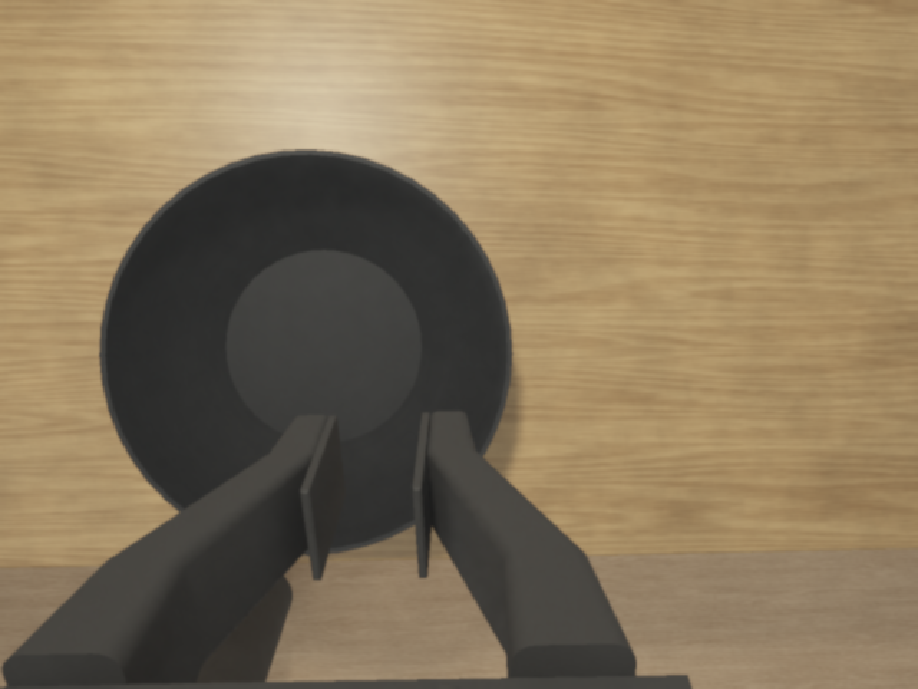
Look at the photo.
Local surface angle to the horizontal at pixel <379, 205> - 61°
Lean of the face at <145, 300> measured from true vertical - 21°
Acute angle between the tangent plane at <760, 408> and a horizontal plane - 0°
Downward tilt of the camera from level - 84°
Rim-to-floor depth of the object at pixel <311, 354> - 0.088 meters
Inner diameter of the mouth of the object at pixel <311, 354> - 0.224 meters
